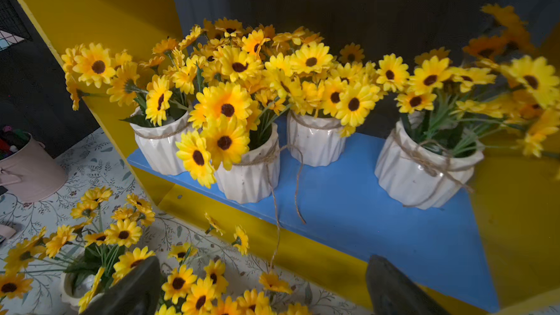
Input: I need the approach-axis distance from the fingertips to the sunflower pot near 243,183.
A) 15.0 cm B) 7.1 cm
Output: A) 15.0 cm
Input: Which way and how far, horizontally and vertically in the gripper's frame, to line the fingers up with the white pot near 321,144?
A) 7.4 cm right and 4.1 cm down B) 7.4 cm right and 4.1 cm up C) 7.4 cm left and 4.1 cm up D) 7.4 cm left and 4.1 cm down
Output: A) 7.4 cm right and 4.1 cm down
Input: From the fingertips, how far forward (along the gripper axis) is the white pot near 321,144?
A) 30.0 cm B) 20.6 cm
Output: B) 20.6 cm
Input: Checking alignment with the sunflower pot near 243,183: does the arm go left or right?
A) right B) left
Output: B) left
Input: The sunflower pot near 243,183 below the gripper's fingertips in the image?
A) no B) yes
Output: A) no
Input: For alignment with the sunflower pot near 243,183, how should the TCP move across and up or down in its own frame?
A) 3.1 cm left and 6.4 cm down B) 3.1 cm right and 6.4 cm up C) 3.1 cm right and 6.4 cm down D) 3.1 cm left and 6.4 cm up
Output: A) 3.1 cm left and 6.4 cm down
